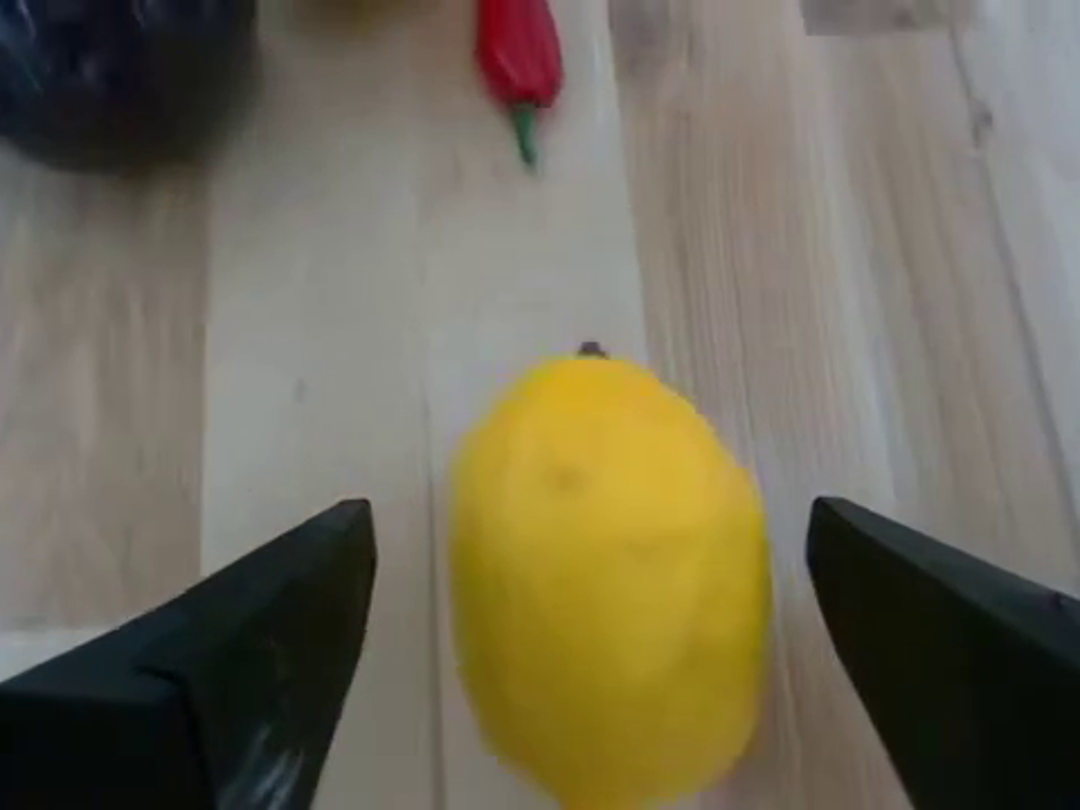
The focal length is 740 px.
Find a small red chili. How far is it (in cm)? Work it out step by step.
Pixel: (520, 52)
Opposite edges: (484, 83), (561, 83)
Apparent size = 561 - 484 = 77 px
Physical size ≈ 1.6 cm
Depth = focal length × physical size / apparent size = 740 × 1.6 / 77 = 15.4 cm
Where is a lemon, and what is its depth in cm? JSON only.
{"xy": [608, 572], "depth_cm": 9.1}
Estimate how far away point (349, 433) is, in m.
0.140
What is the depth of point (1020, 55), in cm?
16.0
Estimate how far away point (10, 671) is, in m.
0.130
